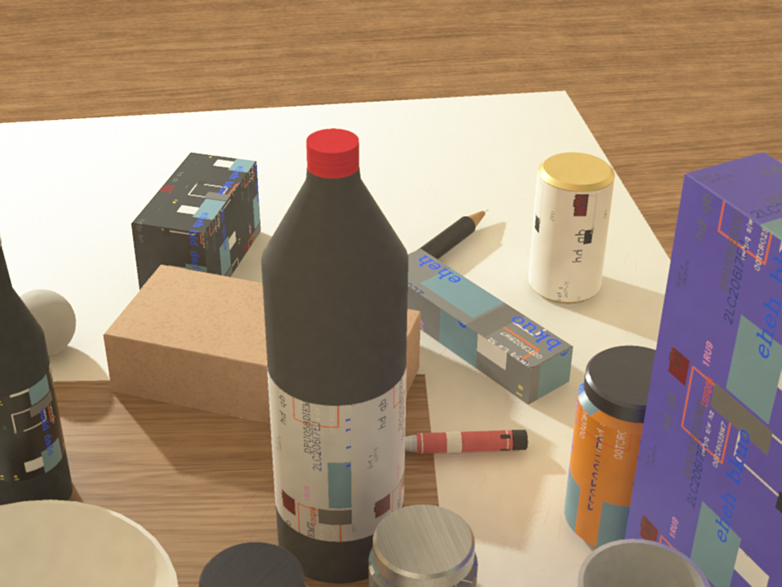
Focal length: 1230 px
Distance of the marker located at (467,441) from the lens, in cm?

92.9

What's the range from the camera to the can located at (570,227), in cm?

105.5

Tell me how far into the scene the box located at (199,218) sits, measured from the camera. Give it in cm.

106.9

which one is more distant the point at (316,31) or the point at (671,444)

point at (316,31)

